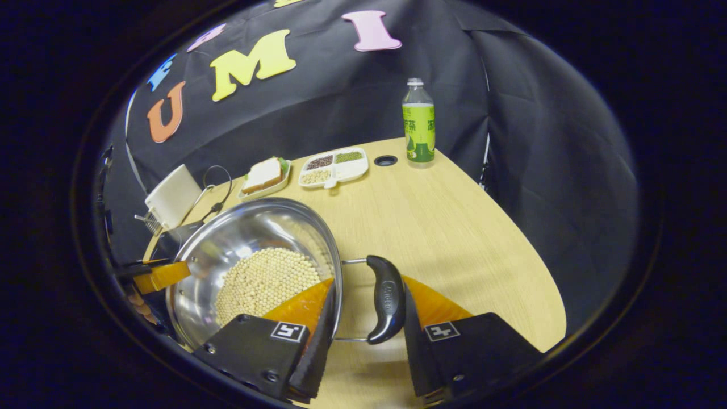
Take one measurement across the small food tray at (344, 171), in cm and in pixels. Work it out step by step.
Real size: about 16.9 cm
Opposite edges: (298, 177), (367, 159)
Size in pixels = sqrt((367 - 298)^2 + (177 - 159)^2) = 71 px
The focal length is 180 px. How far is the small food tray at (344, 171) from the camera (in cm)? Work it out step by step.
Distance = focal length * real size / size in pixels = 180 * 16.9 / 71 = 42.8 cm
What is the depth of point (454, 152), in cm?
68.5
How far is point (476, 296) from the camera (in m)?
0.146
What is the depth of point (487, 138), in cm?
63.0
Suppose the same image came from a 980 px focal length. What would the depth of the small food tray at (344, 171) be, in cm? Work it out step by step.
Distance = focal length * real size / size in pixels = 980 * 16.9 / 71 = 233.3 cm
